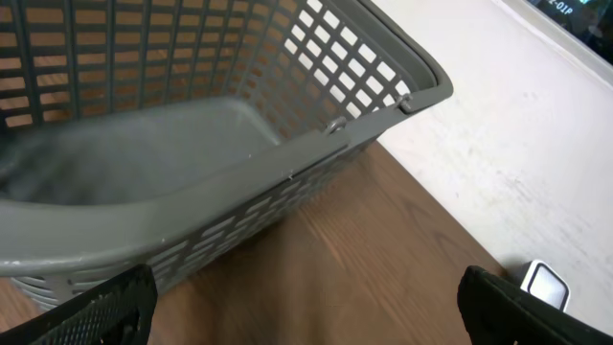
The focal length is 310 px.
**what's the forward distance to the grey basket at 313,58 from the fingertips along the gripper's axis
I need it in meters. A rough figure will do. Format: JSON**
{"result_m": 0.39}

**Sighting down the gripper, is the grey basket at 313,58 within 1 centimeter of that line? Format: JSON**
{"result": false}

